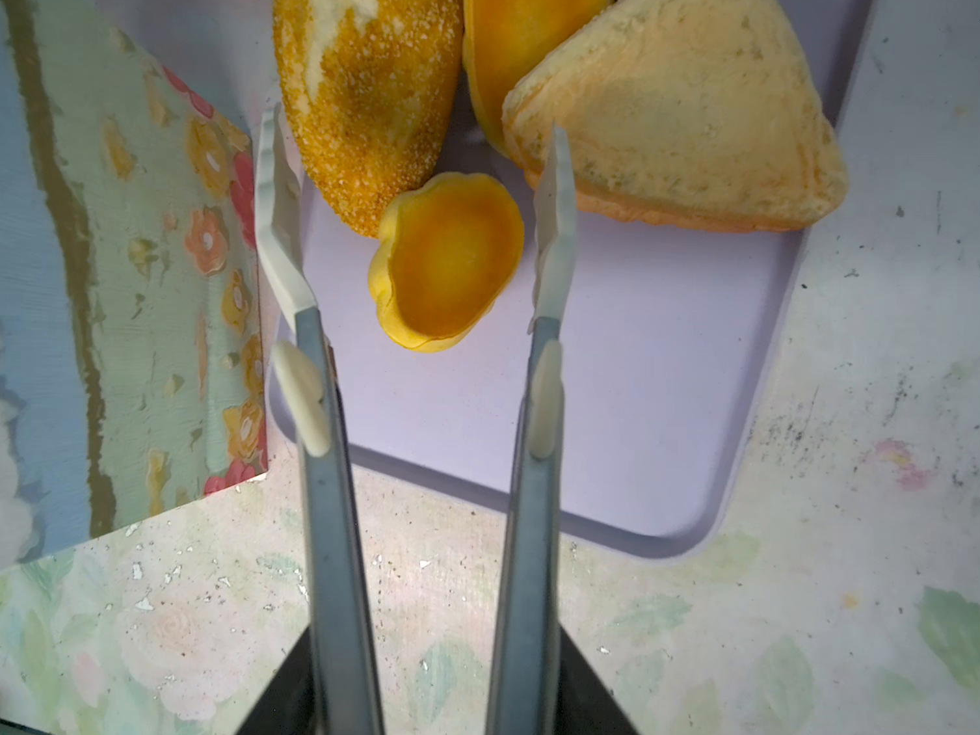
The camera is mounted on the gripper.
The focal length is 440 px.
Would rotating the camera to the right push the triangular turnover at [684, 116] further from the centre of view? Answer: no
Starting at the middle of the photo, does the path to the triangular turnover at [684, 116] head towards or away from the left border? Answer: away from
